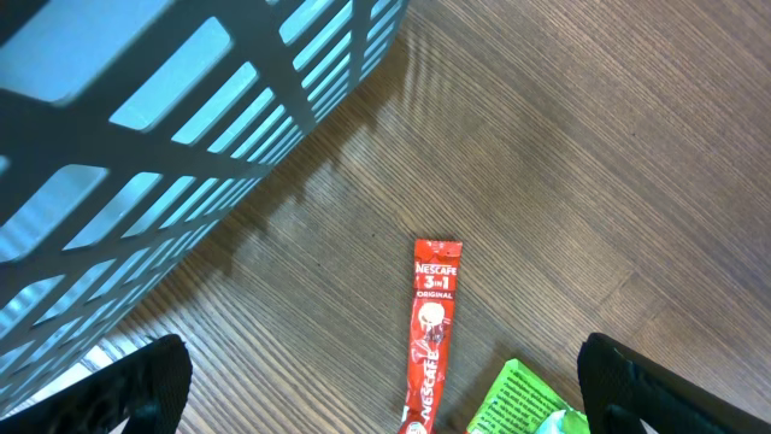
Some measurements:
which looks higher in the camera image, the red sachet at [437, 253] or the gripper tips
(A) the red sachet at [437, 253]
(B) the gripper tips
A
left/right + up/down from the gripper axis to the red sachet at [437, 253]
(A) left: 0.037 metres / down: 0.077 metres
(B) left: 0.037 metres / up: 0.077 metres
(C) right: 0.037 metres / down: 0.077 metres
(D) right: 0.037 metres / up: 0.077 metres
C
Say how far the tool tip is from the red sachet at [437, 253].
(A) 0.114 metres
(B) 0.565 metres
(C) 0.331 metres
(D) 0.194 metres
D
